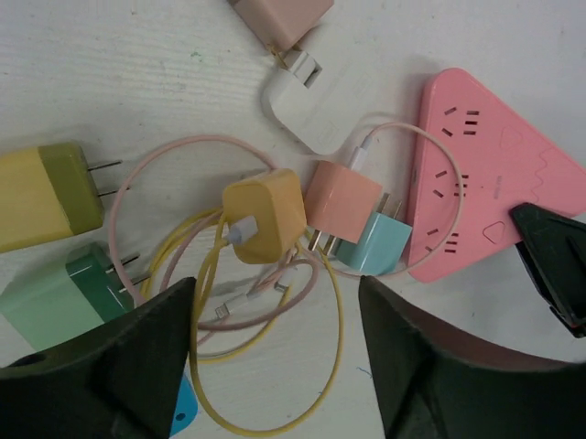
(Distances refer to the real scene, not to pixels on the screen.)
| point (x=478, y=284) → point (x=439, y=82) length | 0.22m |
| point (x=335, y=54) → point (x=464, y=311) length | 0.28m |
| point (x=184, y=144) → point (x=252, y=74) length | 0.06m |
| estimated depth of point (x=184, y=144) | 0.20m |
